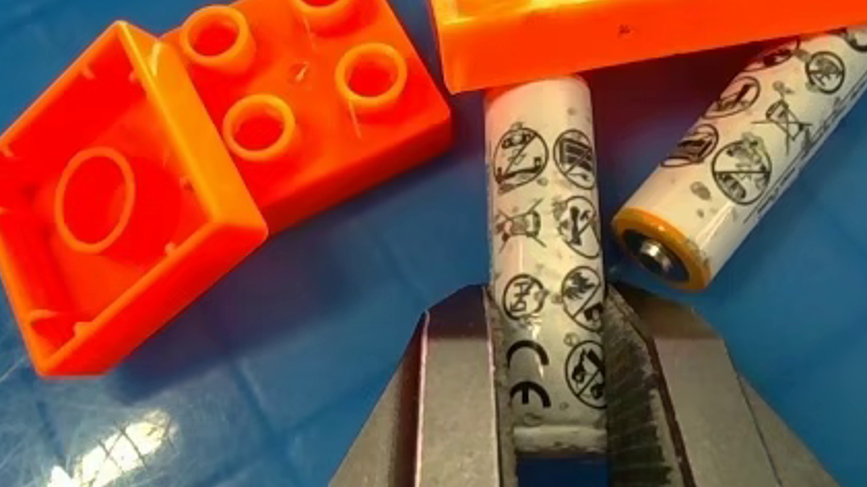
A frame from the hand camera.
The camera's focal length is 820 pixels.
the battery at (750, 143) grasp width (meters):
0.014
